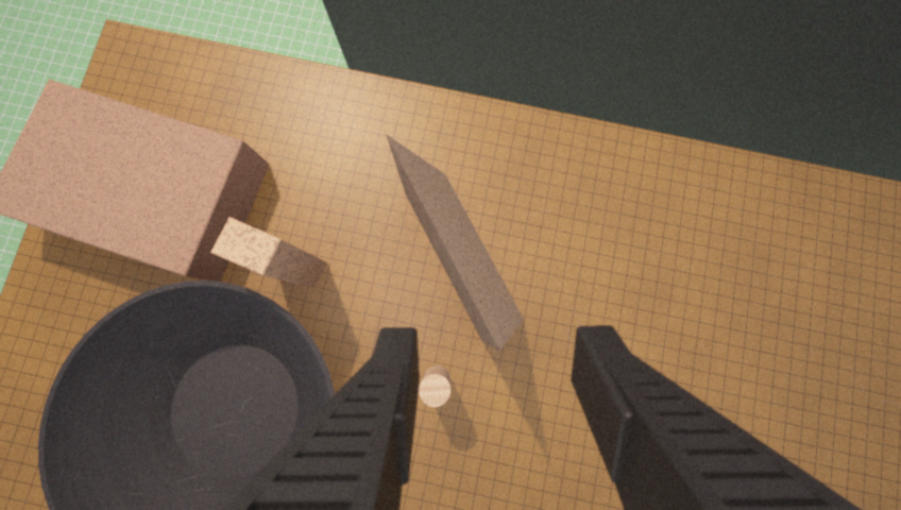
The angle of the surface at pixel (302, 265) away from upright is 0°.
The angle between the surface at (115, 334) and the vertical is 30°.
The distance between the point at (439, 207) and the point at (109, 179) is 23 cm.
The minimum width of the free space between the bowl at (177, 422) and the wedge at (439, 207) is 9 cm.
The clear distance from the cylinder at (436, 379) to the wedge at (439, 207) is 3 cm.
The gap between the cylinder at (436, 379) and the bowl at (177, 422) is 5 cm.
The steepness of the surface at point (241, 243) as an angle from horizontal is 0°.
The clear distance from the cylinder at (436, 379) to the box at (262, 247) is 11 cm.
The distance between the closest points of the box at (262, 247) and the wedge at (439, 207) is 8 cm.
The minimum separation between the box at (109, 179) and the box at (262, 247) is 4 cm.
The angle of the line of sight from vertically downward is 9°.
